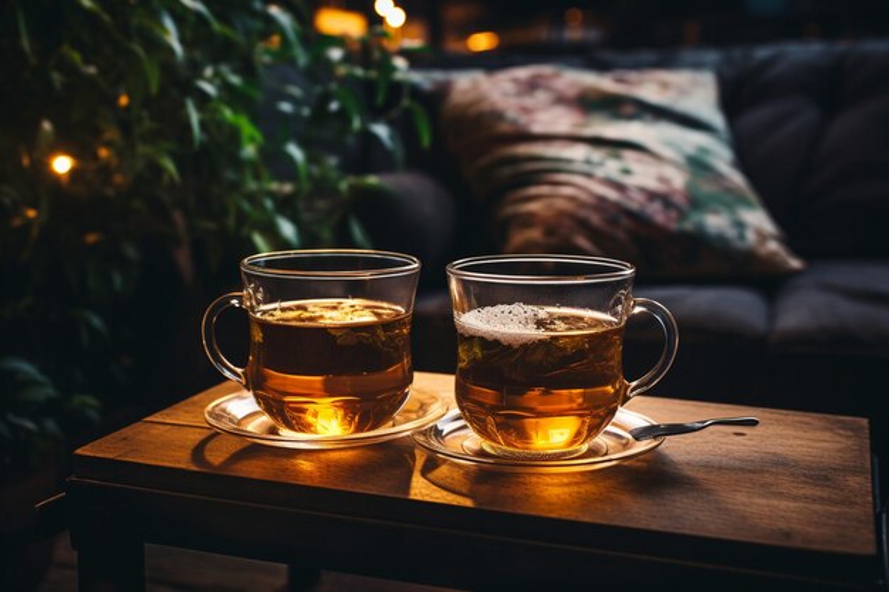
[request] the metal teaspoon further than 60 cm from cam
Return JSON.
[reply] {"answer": true}
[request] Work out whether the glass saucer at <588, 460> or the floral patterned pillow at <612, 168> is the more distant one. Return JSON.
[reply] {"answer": "floral patterned pillow"}
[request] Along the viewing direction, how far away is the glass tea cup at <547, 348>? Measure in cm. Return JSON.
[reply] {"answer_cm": 72.6}
